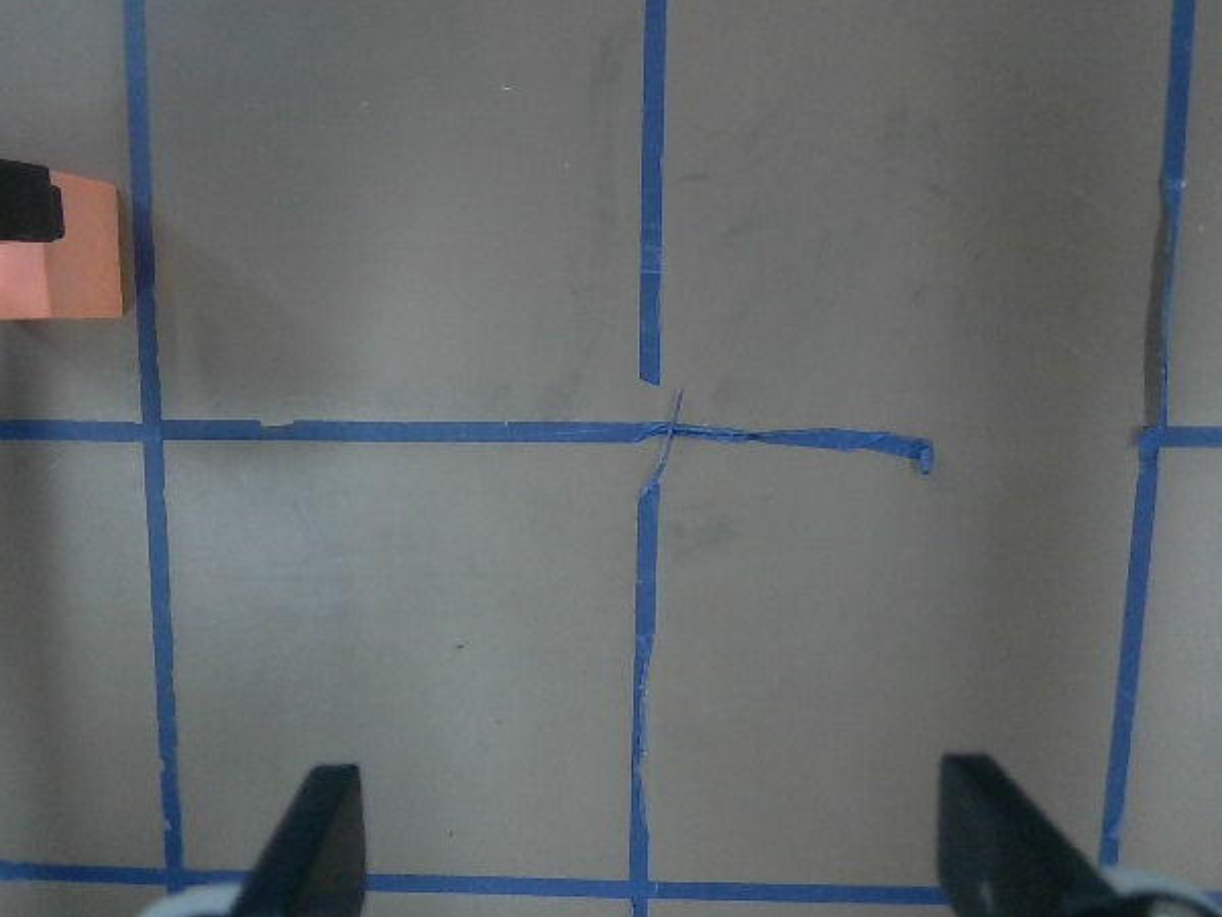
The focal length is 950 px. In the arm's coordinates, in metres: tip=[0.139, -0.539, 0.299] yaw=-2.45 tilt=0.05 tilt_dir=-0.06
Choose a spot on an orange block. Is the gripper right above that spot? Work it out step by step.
Orange block: at (70, 276)
Where the gripper would land: (625, 512)
Offset right in the image ≈ -0.245 m
Offset up in the image ≈ 0.117 m
Image right, in the arm's axes = (cos(yaw), sin(yaw)) = (cos(-2.45), sin(-2.45)) = (-0.770, -0.638)
Image up, in the arm's axes = (-sin(yaw), cos(yaw)) = (0.638, -0.770)
Move = offset right * image right + offset up * image up = -0.245 * (-0.770, -0.638) + 0.117 * (0.638, -0.770) = (0.263, 0.066) m
New position = tip + move = (0.139, -0.539) + (0.263, 0.066) = (0.402, -0.473) m
Distance to move = sqrt(0.263^2 + 0.066^2) = 0.271 m
Lined up (within 0.02 m)? 0.271 >= 0.02, so no
